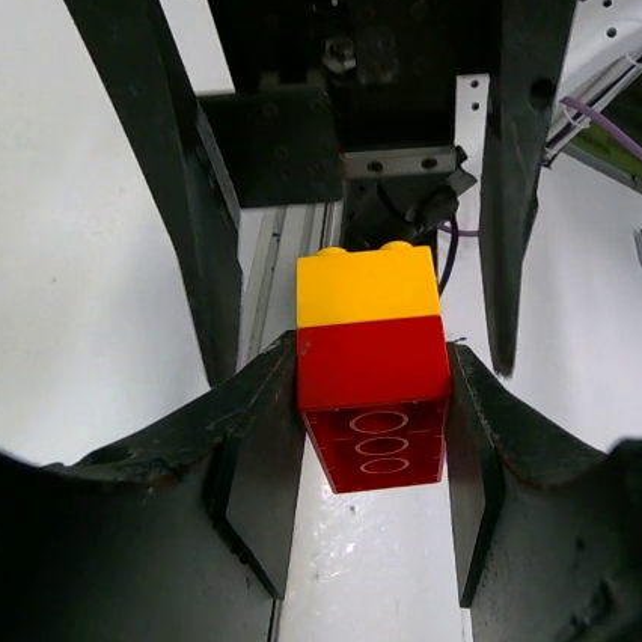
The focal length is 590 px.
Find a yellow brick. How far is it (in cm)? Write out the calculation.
Pixel: (345, 288)
Endpoints: (297, 289), (435, 276)
Size in pixels = √((435 − 297)² + (289 − 276)²) = 139 px
Physical size ≈ 3.1 cm
Depth = focal length × physical size ÷ size in pixels = 590 × 3.1 ÷ 139 = 13.2 cm
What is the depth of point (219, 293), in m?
0.170
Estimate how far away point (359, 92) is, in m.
0.194
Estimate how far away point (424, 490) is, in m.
0.488
